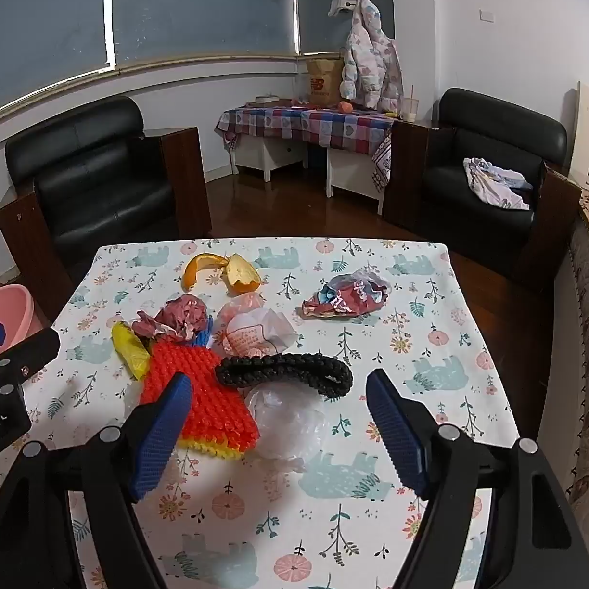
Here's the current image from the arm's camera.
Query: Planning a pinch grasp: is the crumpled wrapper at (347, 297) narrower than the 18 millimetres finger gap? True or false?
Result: False.
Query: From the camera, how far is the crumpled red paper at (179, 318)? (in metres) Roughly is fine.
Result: Around 0.20 metres.
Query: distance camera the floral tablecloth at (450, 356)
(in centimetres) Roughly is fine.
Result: Around 25 centimetres.
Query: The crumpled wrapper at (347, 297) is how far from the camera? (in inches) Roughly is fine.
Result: Around 11 inches.
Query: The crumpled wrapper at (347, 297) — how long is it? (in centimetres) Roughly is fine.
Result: Around 10 centimetres.
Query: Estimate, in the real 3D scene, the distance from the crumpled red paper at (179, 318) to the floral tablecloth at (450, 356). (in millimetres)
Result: Around 241 millimetres.
